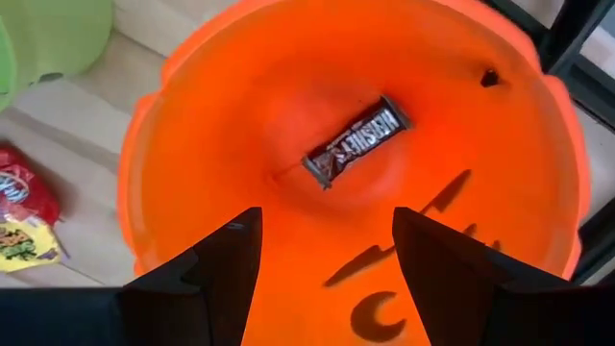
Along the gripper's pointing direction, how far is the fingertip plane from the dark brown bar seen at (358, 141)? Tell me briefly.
Around 129 mm to go.

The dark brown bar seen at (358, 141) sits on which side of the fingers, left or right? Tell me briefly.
Looks like right.

